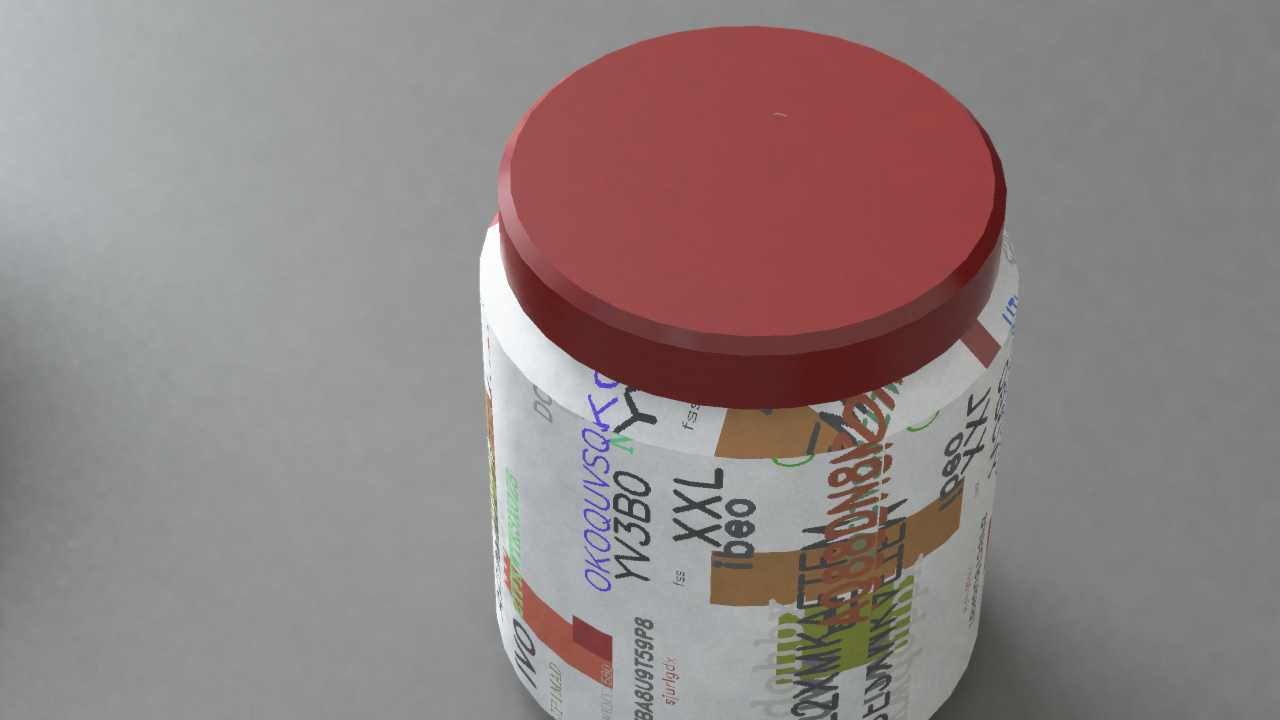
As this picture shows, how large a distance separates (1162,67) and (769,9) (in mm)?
89

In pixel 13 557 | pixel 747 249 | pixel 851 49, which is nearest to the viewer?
pixel 747 249

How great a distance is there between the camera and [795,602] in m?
0.45

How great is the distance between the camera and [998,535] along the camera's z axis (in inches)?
20.96

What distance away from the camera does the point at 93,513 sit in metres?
0.54

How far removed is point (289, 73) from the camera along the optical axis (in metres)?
0.63

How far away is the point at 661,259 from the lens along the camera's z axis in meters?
0.43

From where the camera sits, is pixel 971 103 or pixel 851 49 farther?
pixel 971 103

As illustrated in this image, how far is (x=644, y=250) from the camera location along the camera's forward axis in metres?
0.43

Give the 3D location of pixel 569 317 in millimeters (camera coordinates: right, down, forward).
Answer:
(-11, -6, 430)

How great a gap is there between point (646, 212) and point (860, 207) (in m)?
0.03

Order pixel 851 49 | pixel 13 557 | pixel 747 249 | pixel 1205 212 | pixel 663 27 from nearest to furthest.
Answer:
pixel 747 249
pixel 851 49
pixel 13 557
pixel 1205 212
pixel 663 27

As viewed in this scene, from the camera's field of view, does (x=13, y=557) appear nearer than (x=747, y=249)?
No

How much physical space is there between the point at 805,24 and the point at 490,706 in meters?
0.21

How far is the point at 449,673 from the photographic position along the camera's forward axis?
508 mm

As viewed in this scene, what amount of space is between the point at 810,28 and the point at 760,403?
236 millimetres

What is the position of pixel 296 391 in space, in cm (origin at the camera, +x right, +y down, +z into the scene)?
(-6.7, 0.6, 56.1)

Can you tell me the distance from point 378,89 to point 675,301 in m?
0.22

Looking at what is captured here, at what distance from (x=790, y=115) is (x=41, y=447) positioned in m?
0.18

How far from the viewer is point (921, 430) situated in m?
0.44

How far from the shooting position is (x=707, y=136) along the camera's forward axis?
453mm

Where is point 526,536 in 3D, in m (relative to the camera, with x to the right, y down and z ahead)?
(-0.019, 0.029, 0.469)
